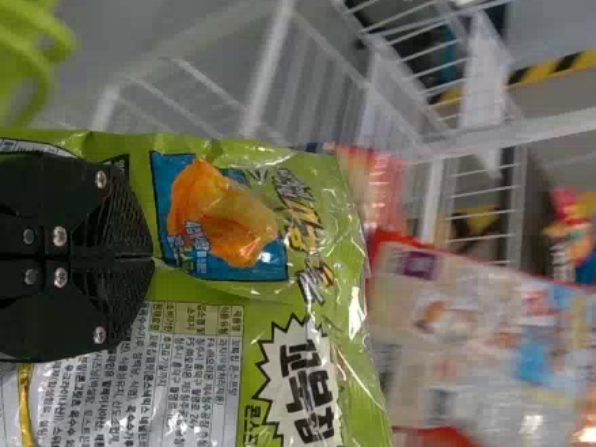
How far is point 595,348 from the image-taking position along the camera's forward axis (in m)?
0.370

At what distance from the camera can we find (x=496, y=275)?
0.405 m

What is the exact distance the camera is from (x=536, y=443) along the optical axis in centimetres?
36.0

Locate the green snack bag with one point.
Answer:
(299, 391)

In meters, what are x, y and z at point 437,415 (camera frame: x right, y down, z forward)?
(0.104, 0.143, 0.384)

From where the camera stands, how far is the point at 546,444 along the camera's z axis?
0.358 m

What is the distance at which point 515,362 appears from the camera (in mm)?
379

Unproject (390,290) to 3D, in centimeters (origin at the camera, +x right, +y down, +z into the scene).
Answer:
(7.4, 5.4, 42.5)

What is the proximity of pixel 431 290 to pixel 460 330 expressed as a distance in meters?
0.039

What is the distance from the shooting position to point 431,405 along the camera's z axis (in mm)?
386

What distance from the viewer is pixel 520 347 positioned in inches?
15.01

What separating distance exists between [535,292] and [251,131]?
0.243 metres

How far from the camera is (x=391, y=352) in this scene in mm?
406
